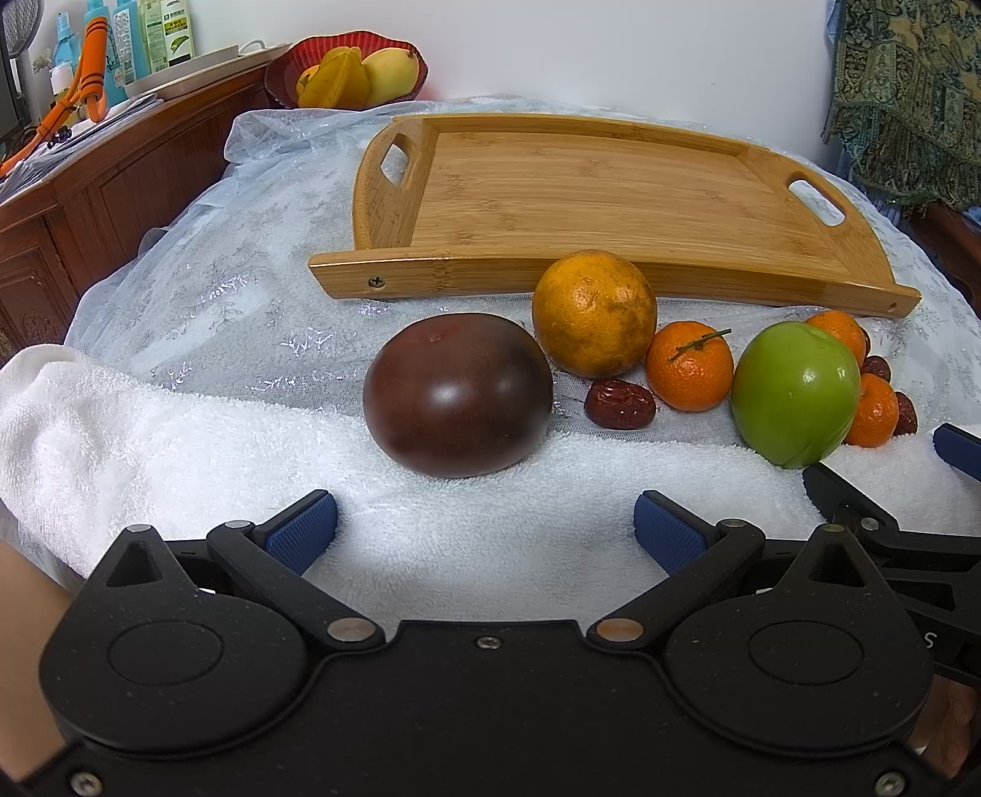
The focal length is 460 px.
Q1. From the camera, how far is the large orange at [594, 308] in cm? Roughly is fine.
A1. 17 centimeters

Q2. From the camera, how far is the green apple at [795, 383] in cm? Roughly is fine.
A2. 14 centimeters

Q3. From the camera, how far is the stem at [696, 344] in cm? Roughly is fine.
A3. 17 centimeters

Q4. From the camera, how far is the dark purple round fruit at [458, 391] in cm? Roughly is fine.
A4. 14 centimeters

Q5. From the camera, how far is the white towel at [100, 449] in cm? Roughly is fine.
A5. 15 centimeters

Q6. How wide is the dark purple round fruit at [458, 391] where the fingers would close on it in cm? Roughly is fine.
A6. 6 centimeters

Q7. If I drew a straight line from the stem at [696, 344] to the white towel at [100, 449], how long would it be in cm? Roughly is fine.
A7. 26 centimeters

